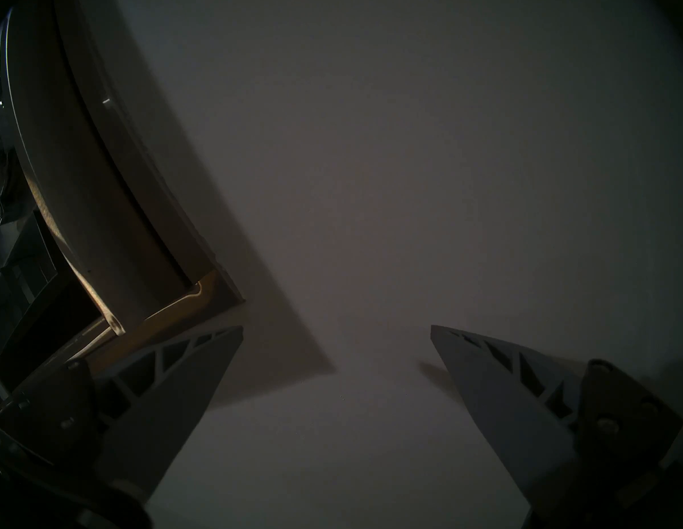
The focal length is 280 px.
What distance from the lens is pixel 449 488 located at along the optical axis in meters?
0.231

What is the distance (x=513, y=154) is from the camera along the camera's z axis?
133 millimetres

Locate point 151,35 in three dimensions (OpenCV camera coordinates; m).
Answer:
(-0.106, -0.128, 0.120)

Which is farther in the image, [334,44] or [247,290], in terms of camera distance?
[247,290]

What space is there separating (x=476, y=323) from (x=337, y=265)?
95 millimetres

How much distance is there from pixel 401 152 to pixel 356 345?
0.392 ft

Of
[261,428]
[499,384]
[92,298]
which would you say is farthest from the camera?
[261,428]

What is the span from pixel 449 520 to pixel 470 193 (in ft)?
1.129

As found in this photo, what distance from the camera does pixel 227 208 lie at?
15.3 cm

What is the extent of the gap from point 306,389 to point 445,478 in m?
0.160

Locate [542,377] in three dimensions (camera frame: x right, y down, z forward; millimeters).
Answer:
(54, 31, 67)

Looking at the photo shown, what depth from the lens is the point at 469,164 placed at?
0.136m

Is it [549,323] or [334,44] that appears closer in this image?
[334,44]

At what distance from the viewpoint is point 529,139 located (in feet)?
0.424

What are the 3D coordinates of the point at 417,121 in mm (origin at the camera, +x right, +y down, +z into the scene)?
(38, -71, 131)

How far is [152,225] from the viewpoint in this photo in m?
0.156

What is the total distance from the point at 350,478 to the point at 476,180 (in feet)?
0.857

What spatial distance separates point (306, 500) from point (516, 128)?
14.00 inches

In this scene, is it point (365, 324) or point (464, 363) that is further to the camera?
point (365, 324)

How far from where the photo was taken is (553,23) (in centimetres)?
10.6

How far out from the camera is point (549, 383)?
6.4 centimetres

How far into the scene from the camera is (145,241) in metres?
0.151

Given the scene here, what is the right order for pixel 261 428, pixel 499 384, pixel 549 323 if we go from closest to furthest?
pixel 499 384, pixel 549 323, pixel 261 428
